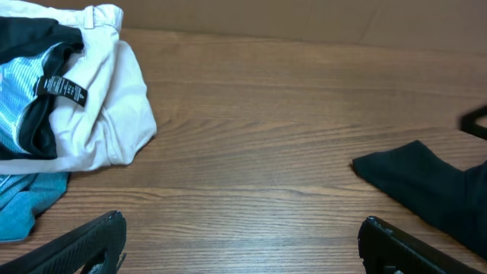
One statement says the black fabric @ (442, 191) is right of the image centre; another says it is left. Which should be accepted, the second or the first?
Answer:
the first
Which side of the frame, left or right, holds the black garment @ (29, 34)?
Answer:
left
